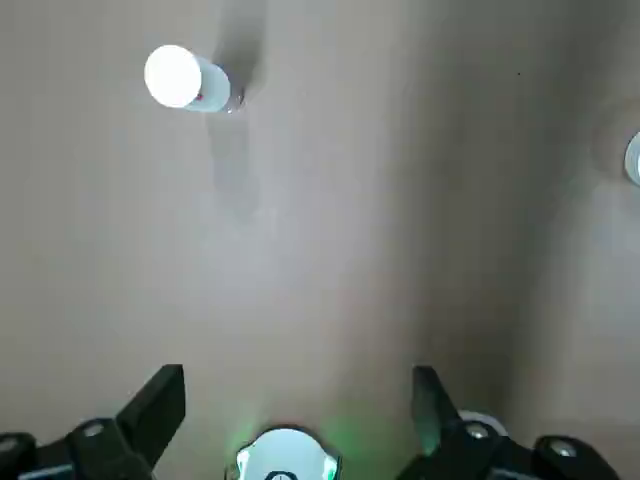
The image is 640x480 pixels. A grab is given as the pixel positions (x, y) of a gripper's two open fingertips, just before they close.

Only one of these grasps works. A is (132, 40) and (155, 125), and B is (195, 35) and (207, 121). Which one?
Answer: B

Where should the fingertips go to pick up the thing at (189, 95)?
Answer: [[177, 117], [194, 43]]

